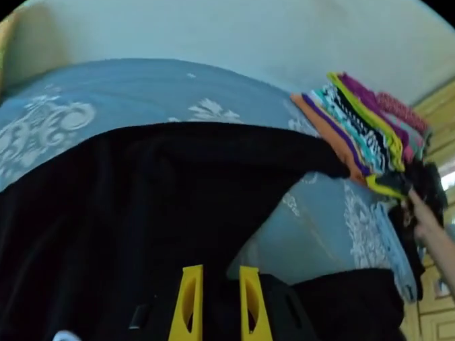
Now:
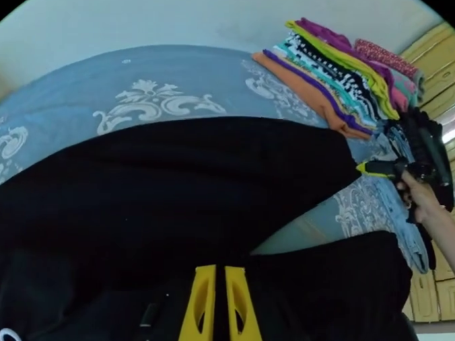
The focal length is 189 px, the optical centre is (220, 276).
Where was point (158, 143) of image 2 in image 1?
[234, 165]
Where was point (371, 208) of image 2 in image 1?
[374, 245]
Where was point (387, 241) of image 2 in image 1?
[385, 274]
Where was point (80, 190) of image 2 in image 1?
[168, 186]
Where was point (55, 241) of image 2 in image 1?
[143, 227]
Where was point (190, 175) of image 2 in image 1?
[259, 199]
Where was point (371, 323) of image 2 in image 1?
[372, 337]
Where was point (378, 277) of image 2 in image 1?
[378, 302]
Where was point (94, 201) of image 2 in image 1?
[183, 200]
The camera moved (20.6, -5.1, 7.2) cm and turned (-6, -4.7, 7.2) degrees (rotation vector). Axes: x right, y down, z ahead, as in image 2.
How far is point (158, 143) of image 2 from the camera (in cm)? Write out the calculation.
In image 1: (234, 165)
Lens distortion: too large to triangulate
Estimated depth ~ 42.2 cm
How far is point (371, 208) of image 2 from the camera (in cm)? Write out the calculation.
In image 1: (374, 245)
Lens distortion: too large to triangulate
Estimated depth ~ 70.2 cm
